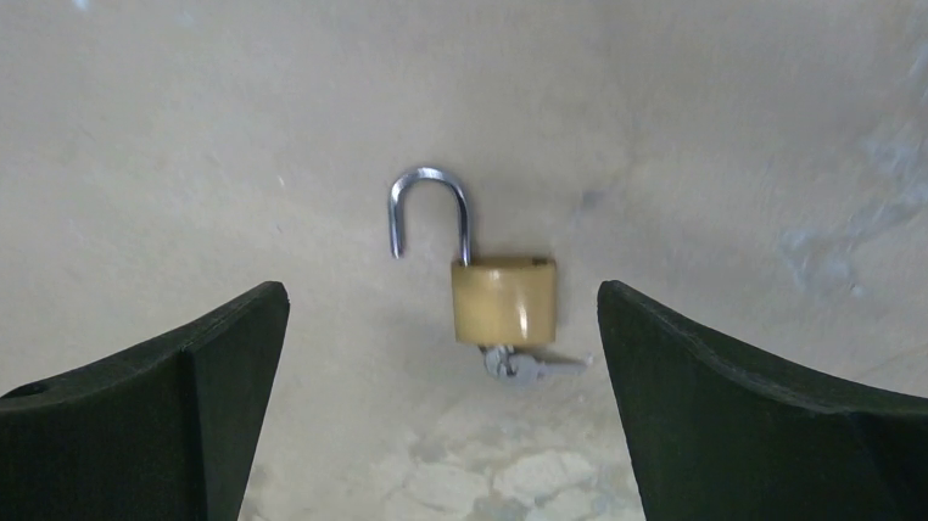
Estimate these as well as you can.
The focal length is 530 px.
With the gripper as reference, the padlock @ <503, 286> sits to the right.
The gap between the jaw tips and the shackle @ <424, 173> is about 53 mm.
